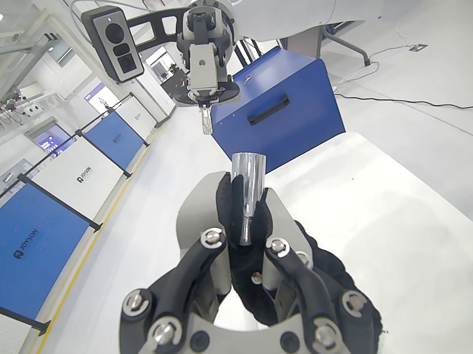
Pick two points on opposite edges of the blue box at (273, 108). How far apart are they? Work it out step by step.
Actual size ≈ 40.0 cm
Edges: (215, 140), (328, 79)
Size in pixels = sqrt((328 - 215)^2 + (140 - 79)^2) = 128 px
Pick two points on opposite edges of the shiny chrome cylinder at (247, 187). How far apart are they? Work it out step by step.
Actual size ≈ 5.1 cm
Edges: (246, 245), (249, 153)
Size in pixels = sqrt((249 - 246)^2 + (245 - 153)^2) = 92 px
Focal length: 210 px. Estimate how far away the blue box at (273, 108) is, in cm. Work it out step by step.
Depth = focal length * actual size / size in pixels = 210 * 40.0 / 128 = 65.6 cm
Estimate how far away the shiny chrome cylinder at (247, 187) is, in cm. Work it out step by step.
Depth = focal length * actual size / size in pixels = 210 * 5.1 / 92 = 11.6 cm
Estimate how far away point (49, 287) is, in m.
2.269
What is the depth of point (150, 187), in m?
3.126
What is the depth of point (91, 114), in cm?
541.9
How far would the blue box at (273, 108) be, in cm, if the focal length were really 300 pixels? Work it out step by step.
Depth = focal length * actual size / size in pixels = 300 * 40.0 / 128 = 93.8 cm
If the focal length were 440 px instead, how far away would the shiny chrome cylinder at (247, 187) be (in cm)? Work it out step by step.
Depth = focal length * actual size / size in pixels = 440 * 5.1 / 92 = 24.4 cm
